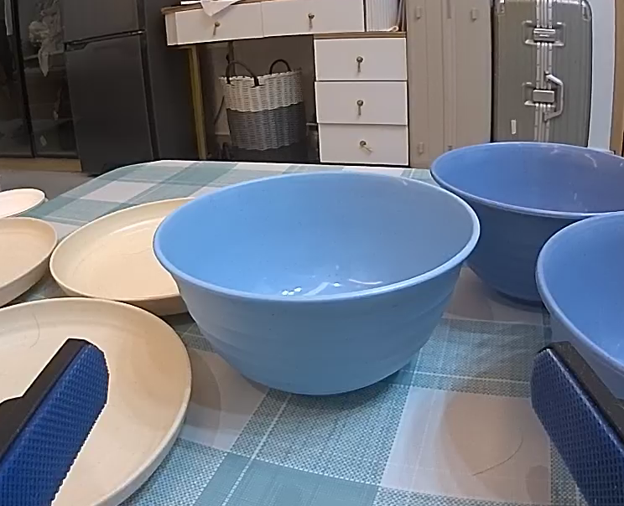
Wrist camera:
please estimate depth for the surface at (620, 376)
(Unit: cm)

15.9 cm

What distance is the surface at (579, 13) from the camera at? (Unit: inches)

62.7 in

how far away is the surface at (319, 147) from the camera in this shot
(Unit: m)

2.411 m

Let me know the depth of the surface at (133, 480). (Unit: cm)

20.5 cm

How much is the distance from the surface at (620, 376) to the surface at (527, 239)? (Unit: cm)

16.4 cm

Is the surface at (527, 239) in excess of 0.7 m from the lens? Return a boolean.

False

